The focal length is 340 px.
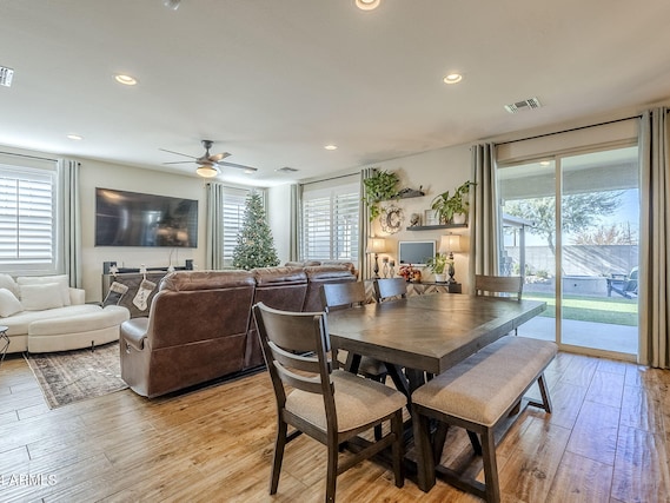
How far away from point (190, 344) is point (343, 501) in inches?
69.0

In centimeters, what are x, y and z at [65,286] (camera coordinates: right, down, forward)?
(-393, 52, 510)

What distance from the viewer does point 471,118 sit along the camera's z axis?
12.5 feet

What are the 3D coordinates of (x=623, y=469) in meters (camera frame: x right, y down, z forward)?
(1.57, 1.18, 1.77)

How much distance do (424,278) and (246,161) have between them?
363cm

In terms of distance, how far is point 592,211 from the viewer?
3.87 metres

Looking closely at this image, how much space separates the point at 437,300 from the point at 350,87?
6.91ft

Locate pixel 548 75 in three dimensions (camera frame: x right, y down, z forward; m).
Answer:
(1.85, -1.52, 2.85)

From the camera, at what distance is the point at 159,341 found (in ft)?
8.63

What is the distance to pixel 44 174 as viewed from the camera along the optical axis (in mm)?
5487

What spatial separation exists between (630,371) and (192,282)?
4206 mm

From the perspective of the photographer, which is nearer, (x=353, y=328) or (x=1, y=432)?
(x=353, y=328)

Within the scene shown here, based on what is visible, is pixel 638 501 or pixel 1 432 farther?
pixel 1 432

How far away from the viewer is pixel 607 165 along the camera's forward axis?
3.80m

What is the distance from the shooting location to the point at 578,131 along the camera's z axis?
3860 mm

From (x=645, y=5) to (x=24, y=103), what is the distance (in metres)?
5.41

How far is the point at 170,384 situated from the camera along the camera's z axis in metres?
2.73

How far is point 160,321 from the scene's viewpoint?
2593mm

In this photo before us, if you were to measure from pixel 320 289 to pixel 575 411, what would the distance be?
2.10 m

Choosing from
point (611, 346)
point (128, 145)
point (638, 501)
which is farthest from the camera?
point (128, 145)

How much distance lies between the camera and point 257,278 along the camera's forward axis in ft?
10.2

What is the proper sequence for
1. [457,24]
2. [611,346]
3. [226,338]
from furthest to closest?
[611,346], [226,338], [457,24]
